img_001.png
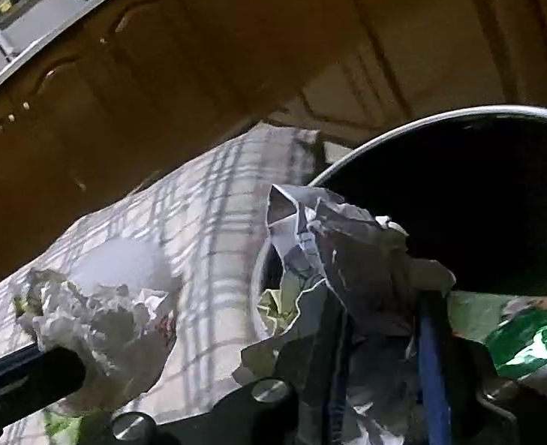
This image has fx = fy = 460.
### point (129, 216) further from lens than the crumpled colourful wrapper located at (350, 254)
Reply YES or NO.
YES.

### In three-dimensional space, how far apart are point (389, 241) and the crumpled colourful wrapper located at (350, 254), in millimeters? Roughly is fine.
11

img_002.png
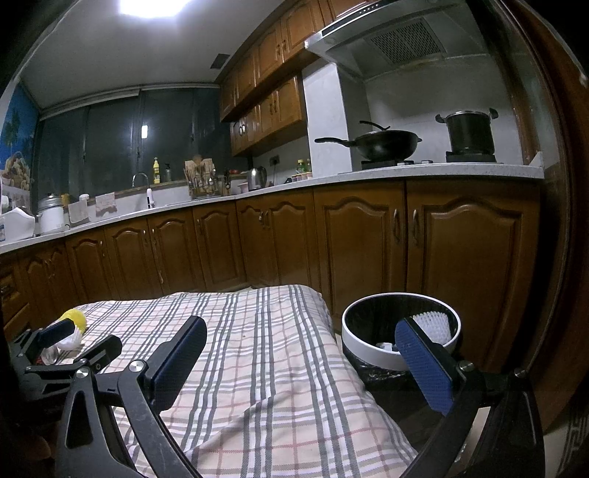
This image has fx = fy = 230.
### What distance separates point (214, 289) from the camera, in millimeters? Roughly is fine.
1709

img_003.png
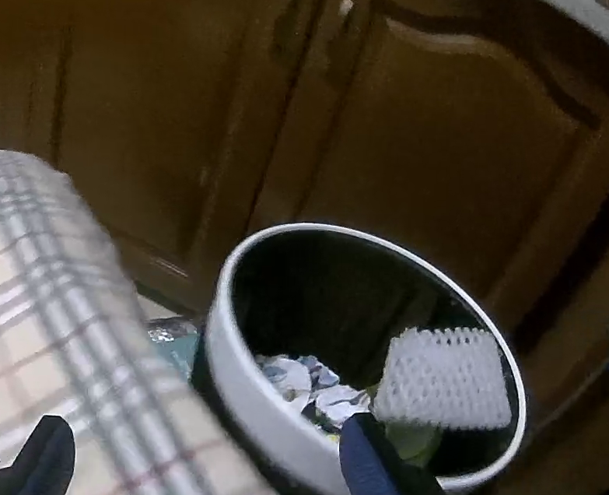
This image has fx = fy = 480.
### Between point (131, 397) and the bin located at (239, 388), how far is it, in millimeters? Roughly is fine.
49

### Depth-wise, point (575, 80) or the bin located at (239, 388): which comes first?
bin located at (239, 388)

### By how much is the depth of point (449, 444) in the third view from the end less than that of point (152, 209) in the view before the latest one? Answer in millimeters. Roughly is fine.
1290

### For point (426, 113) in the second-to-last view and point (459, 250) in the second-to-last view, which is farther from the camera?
point (426, 113) in the second-to-last view

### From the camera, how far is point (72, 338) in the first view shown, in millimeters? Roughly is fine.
163

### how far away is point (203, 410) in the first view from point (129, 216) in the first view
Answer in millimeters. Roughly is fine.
316

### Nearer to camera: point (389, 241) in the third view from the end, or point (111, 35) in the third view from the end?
point (389, 241) in the third view from the end

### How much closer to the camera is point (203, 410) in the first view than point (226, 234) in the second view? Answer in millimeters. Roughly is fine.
1497

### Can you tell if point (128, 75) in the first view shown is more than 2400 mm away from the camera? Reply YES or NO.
NO.

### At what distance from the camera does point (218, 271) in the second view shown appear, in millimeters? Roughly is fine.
1720

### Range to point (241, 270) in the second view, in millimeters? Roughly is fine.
1847

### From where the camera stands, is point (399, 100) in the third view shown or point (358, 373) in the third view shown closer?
point (358, 373) in the third view shown

